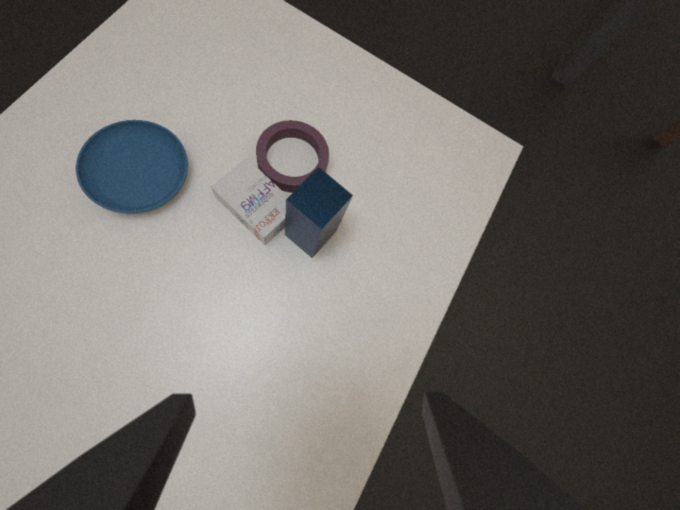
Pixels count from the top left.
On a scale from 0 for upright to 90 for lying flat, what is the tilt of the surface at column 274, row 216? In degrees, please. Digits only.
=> 90
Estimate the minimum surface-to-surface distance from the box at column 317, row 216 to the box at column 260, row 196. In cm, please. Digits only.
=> 0.6
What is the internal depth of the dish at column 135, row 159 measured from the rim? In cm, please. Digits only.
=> 1.7
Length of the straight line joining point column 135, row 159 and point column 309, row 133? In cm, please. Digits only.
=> 23.9
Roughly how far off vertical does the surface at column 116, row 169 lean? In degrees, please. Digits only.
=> 90
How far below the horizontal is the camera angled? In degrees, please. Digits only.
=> 73
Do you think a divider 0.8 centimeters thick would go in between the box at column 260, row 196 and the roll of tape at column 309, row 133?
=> no
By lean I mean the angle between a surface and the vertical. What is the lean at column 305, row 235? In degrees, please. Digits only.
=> 0
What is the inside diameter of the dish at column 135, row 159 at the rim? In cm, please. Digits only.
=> 12.8
